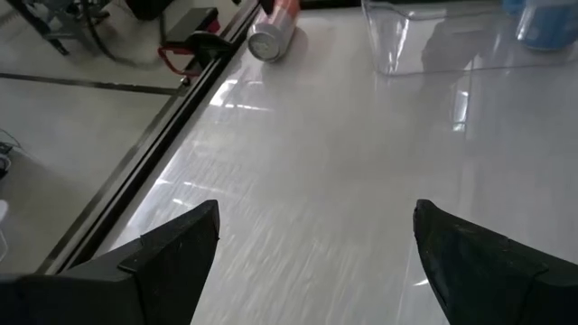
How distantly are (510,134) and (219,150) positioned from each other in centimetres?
34.7

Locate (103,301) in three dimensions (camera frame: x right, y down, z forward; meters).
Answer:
(-0.032, 0.023, 0.050)

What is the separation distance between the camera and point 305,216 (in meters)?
0.32

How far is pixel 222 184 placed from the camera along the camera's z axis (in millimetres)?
375

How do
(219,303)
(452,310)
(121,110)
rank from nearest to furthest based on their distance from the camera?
1. (452,310)
2. (219,303)
3. (121,110)

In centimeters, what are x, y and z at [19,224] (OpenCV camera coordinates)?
(-172.7, 37.7, 184.1)

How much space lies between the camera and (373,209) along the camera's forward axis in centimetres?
29.9

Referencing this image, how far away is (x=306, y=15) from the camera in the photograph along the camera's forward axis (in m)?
0.56

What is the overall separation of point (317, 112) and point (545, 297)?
0.36m

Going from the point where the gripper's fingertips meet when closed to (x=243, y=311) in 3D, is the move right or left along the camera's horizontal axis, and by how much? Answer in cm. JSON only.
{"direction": "left", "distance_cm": 5.6}

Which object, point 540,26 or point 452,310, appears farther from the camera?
point 540,26

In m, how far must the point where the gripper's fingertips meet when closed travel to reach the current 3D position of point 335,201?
0.21

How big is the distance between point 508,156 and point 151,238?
0.34 metres

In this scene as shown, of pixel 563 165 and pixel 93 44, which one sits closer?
pixel 563 165

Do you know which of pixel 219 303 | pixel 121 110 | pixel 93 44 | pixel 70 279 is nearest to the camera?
pixel 70 279

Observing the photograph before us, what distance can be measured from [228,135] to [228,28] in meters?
0.28

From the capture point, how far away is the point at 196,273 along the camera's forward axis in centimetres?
8.6

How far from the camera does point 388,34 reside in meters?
0.44

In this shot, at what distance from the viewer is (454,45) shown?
15.69 inches

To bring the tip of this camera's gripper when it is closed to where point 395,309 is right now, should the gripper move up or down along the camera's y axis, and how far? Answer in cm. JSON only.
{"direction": "down", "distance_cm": 10.2}

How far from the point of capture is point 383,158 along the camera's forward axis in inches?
13.02

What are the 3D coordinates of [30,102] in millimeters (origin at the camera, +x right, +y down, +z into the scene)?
(-2540, -610, 2819)

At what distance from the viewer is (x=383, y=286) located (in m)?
0.26

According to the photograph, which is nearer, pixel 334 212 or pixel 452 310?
pixel 452 310

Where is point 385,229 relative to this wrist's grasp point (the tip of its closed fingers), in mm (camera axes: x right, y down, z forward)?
(81, 44, 175)

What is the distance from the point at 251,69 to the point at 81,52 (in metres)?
3.64

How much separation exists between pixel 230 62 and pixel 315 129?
0.819 ft
